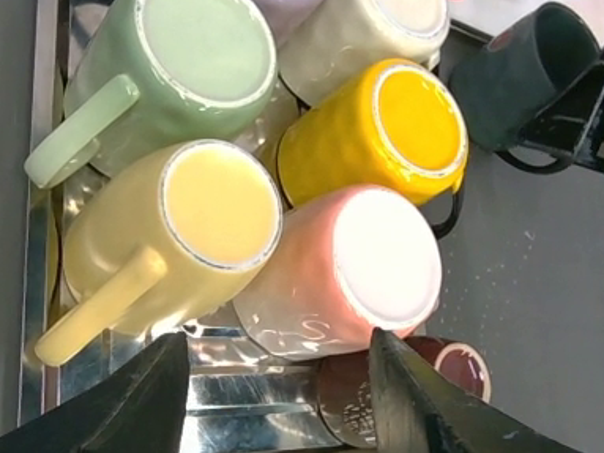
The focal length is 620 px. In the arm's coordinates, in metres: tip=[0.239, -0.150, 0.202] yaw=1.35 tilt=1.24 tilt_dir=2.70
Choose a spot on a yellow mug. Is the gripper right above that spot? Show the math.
Yellow mug: at (167, 242)
Where the gripper would land: (78, 403)
Offset right in the image: about 0.002 m
Offset up in the image: about 0.053 m
Image right, in the arm's axes = (cos(yaw), sin(yaw)) = (cos(1.35), sin(1.35)) = (0.219, 0.976)
Image up, in the arm's axes = (-sin(yaw), cos(yaw)) = (-0.976, 0.219)
Move = offset right * image right + offset up * image up = 0.002 * (0.219, 0.976) + 0.053 * (-0.976, 0.219) = (-0.051, 0.014) m
Goal = tip + move = (0.239, -0.150) + (-0.051, 0.014) = (0.188, -0.136) m
Length of the move = sqrt((-0.051)^2 + 0.014^2) = 0.053 m
Lined up (within 0.02 m)? 0.053 >= 0.02, so no
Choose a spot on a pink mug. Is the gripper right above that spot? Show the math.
Pink mug: at (354, 265)
Where the gripper would land: (78, 403)
Offset right in the image: about 0.101 m
Offset up in the image: about 0.063 m
Image right, in the arm's axes = (cos(yaw), sin(yaw)) = (cos(1.35), sin(1.35)) = (0.219, 0.976)
Image up, in the arm's axes = (-sin(yaw), cos(yaw)) = (-0.976, 0.219)
Move = offset right * image right + offset up * image up = 0.101 * (0.219, 0.976) + 0.063 * (-0.976, 0.219) = (-0.039, 0.112) m
Goal = tip + move = (0.239, -0.150) + (-0.039, 0.112) = (0.200, -0.038) m
Length of the move = sqrt((-0.039)^2 + 0.112^2) = 0.119 m
Lined up (within 0.02 m)? 0.119 >= 0.02, so no
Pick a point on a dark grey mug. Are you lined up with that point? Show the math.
Dark grey mug: at (502, 86)
Where the gripper would land: (78, 403)
Offset right in the image: about 0.274 m
Offset up in the image: about 0.240 m
Image right, in the arm's axes = (cos(yaw), sin(yaw)) = (cos(1.35), sin(1.35)) = (0.219, 0.976)
Image up, in the arm's axes = (-sin(yaw), cos(yaw)) = (-0.976, 0.219)
Move = offset right * image right + offset up * image up = 0.274 * (0.219, 0.976) + 0.240 * (-0.976, 0.219) = (-0.174, 0.320) m
Goal = tip + move = (0.239, -0.150) + (-0.174, 0.320) = (0.065, 0.170) m
Length of the move = sqrt((-0.174)^2 + 0.320^2) = 0.364 m
Lined up (within 0.02 m)? 0.364 >= 0.02, so no
